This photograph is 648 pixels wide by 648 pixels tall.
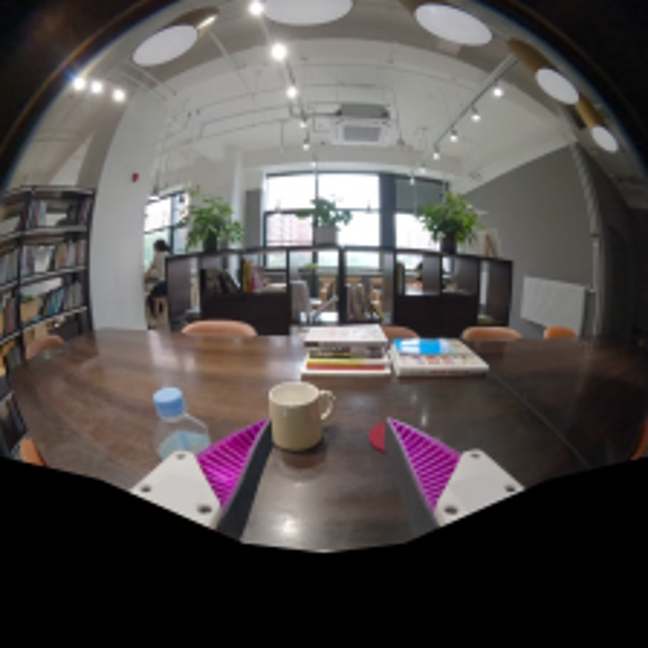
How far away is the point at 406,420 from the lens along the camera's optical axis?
44.5 centimetres

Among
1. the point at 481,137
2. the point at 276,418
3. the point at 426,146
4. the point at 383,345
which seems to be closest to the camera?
the point at 276,418

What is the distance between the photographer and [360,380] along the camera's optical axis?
63.1 cm

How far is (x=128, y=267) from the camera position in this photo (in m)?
2.348

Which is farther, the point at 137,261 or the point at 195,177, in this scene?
the point at 195,177

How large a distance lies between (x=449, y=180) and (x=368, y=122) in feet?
12.780

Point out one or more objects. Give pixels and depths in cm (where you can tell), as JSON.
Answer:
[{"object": "cream mug", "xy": [296, 415], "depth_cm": 35.5}, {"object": "bookshelf", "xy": [41, 261]}, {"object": "dark wooden table", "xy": [117, 377], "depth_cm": 55.2}, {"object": "plastic water bottle", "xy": [177, 429]}]

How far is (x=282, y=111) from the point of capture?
126.86 inches

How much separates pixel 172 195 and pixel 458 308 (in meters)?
7.193

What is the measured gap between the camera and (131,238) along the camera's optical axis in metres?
2.328

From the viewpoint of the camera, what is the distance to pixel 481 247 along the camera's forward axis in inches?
69.58

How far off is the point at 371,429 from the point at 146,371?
0.665 meters

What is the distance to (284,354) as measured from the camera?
2.708 ft

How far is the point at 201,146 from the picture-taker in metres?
4.128

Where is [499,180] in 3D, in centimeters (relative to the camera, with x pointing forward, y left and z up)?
(361.4, -360.8, 295.0)

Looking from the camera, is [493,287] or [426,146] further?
[426,146]

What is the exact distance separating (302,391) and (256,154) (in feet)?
21.975

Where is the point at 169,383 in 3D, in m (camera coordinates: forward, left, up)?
(0.570, 0.416, -0.161)
